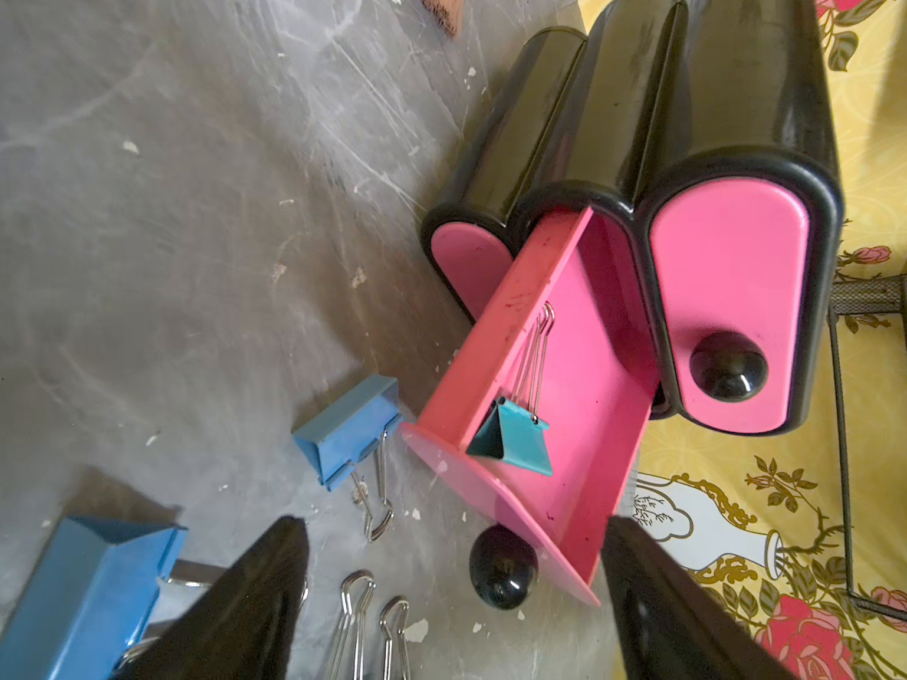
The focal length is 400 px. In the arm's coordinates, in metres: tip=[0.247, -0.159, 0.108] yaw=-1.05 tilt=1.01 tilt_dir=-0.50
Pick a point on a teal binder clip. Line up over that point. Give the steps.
Teal binder clip: at (511, 433)
Going straight down, the gripper lands at: (242, 451)
Error right in the picture ~ 0.093 m
Error up in the picture ~ -0.004 m
Picture right, in the arm's axes = (cos(yaw), sin(yaw)) = (cos(-1.05), sin(-1.05)) = (0.498, -0.867)
Picture up, in the arm's axes = (-sin(yaw), cos(yaw)) = (0.867, 0.498)
Move = error right * picture right + error up * picture up = 0.093 * (0.498, -0.867) + (-0.004) * (0.867, 0.498) = (0.043, -0.083) m
New position = tip + move = (0.247, -0.159) + (0.043, -0.083) = (0.290, -0.242) m
Distance to move = sqrt(0.043**2 + (-0.083)**2) = 0.093 m
Already lined up (within 0.02 m)? 0.093 >= 0.02, so no
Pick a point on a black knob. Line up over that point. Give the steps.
Black knob: at (727, 359)
Going straight down, the gripper lands at: (242, 451)
Error right in the picture ~ 0.145 m
Error up in the picture ~ 0.030 m
Picture right, in the arm's axes = (cos(yaw), sin(yaw)) = (cos(-1.05), sin(-1.05)) = (0.498, -0.867)
Picture up, in the arm's axes = (-sin(yaw), cos(yaw)) = (0.867, 0.498)
Move = error right * picture right + error up * picture up = 0.145 * (0.498, -0.867) + 0.030 * (0.867, 0.498) = (0.098, -0.111) m
New position = tip + move = (0.247, -0.159) + (0.098, -0.111) = (0.345, -0.270) m
Distance to move = sqrt(0.098**2 + (-0.111)**2) = 0.148 m
Already lined up (within 0.02 m)? 0.148 >= 0.02, so no
